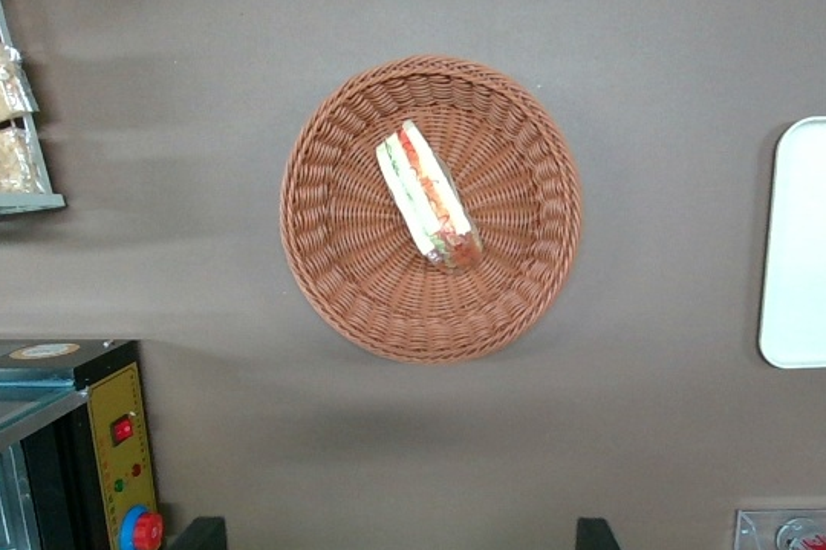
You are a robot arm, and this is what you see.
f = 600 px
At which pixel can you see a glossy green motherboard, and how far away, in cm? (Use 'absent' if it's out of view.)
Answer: absent
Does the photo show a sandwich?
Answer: Yep.
